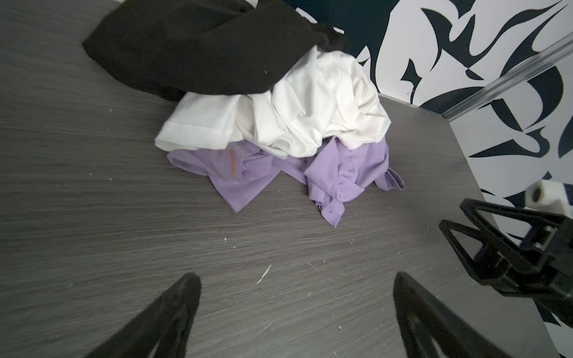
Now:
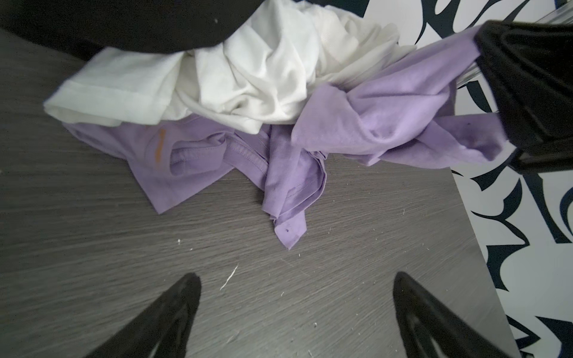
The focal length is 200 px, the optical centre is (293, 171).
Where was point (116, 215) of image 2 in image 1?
[181, 215]
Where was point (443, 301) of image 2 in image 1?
[476, 325]
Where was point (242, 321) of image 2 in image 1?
[274, 314]
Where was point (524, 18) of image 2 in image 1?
[545, 39]
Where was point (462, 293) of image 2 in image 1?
[499, 320]
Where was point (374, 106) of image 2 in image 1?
moved
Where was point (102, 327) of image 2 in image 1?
hidden
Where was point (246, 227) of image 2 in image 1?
[278, 232]
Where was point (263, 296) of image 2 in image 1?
[293, 294]
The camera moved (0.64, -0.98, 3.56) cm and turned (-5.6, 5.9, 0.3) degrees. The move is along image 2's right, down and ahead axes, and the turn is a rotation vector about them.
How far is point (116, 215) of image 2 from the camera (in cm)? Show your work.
Same point in image 1: (181, 215)
Lens distortion: small
Corrected for the turn = (181, 215) rotated by (5.6, -5.9, -0.3) degrees = (155, 198)
Shift in x = 155 - 116 = 39 px
Pixels from centre = 155 - 293 = -138 px
Depth = (focal length · move right - pixels from centre · move ahead) / shift = (200 · 0.64 - (-138) · 3.56) / 39 = (128 - (-491.28)) / 39 = 619.28 / 39 = 15.9 cm
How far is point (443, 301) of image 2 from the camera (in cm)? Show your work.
Same point in image 1: (476, 325)
Lens distortion: small, but non-square pixels can throw off triangulation
Depth ≈ 37.4 cm
